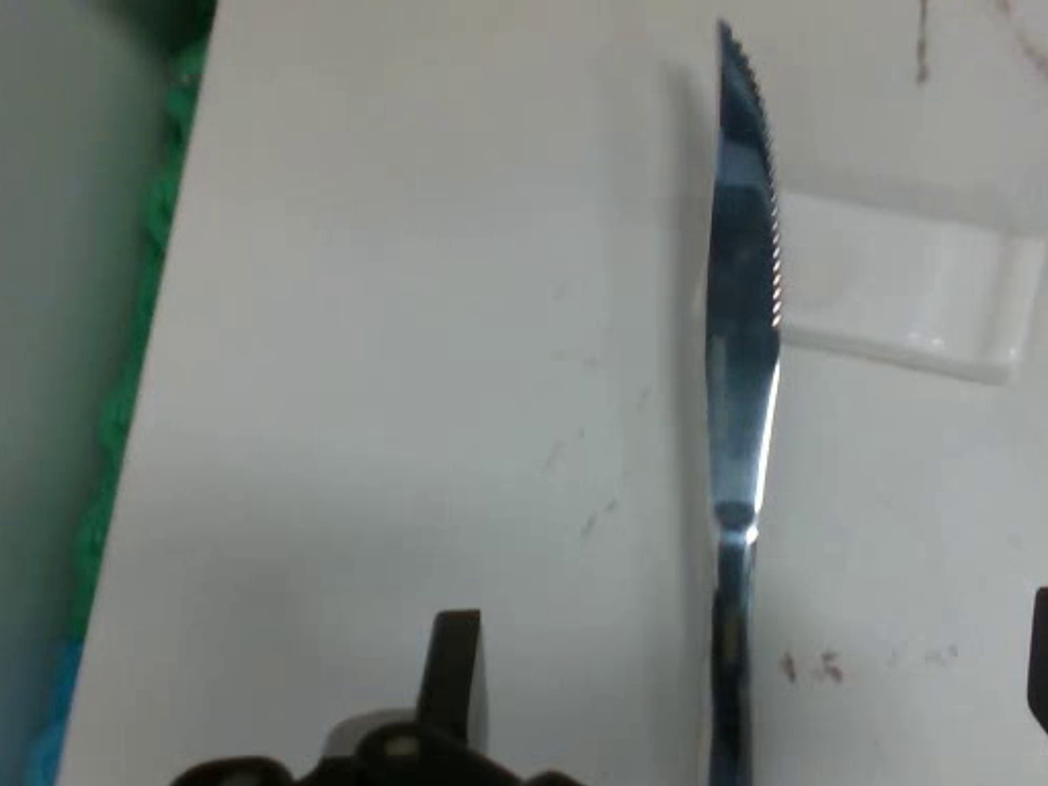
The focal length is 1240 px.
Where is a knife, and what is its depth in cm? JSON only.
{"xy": [741, 354], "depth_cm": 29.2}
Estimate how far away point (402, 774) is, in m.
0.127
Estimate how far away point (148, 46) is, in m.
0.576
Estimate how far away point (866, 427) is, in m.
0.291
